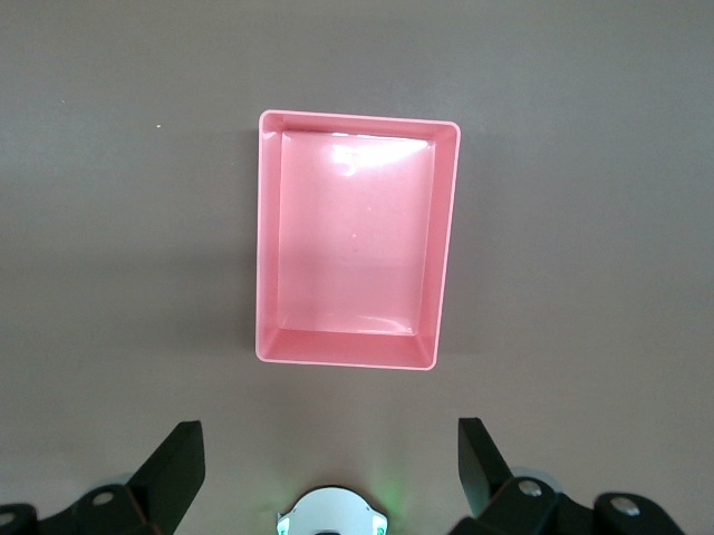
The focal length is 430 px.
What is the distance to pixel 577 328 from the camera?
66.8 cm

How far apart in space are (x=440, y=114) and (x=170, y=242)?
1.416 ft

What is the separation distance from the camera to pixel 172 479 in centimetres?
12.4

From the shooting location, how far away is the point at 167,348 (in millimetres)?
671

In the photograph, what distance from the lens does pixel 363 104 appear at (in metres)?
0.597

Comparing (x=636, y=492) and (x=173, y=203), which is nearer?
(x=173, y=203)

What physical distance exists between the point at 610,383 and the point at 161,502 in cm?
74.2

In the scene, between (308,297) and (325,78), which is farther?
(308,297)

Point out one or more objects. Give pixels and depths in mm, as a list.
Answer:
- empty pink bin [357, 122]: 537 mm

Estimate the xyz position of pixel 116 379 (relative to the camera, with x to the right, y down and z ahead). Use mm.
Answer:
(-386, 176, 681)

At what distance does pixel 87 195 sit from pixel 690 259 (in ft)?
2.946

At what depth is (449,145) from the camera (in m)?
0.546

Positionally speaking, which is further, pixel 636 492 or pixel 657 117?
pixel 636 492

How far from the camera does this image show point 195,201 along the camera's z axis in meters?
0.623

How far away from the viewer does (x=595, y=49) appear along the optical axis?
1.909ft

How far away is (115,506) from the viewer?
0.329ft

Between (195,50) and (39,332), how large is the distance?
0.489 metres

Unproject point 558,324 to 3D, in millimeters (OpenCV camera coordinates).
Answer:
(309, 86, 667)
